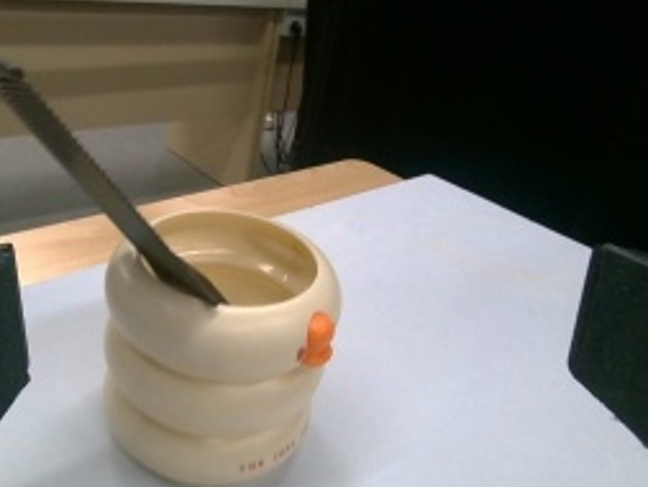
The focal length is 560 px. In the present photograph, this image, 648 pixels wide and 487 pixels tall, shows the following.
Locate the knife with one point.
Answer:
(80,165)

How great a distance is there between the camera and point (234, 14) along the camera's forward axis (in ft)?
5.654

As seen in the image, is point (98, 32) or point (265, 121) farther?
point (265, 121)

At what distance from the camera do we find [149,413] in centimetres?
22.6

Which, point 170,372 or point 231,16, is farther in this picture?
point 231,16

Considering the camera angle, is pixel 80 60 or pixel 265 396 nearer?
pixel 265 396

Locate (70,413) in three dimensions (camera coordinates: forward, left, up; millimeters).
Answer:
(261, 127, -85)

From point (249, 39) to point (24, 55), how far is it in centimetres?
73.2

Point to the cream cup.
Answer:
[221,370]

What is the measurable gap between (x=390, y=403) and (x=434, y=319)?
0.331 ft

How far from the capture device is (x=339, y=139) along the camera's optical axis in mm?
1609

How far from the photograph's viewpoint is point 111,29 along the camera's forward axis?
1.463 meters

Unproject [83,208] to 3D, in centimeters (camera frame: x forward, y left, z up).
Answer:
(180.3, 82.1, 12.0)

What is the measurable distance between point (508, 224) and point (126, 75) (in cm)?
132.1

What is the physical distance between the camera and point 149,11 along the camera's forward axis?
1521 mm

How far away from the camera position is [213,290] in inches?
8.27

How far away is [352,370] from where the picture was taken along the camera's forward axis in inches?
13.46

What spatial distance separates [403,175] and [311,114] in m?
0.306

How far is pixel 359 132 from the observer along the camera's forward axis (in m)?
1.605
